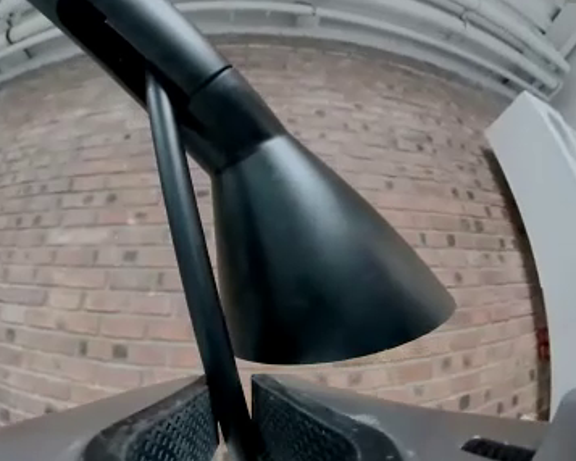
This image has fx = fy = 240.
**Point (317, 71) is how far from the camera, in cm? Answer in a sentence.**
In this image, the depth of point (317, 71) is roughly 93.9 centimeters.

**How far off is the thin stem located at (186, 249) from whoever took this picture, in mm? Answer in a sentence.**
Seen from the camera, the thin stem located at (186, 249) lies at a depth of 92 millimeters.

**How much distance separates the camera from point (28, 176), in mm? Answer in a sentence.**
Relative to the camera, point (28, 176) sits at a depth of 526 millimeters.

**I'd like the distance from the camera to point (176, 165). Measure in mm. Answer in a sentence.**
From the viewpoint of this photo, point (176, 165) is 96 millimeters away.

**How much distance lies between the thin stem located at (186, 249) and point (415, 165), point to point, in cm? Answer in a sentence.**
The straight-line distance between the thin stem located at (186, 249) and point (415, 165) is 88.9 centimeters.

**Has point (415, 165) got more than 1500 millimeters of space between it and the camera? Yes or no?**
no

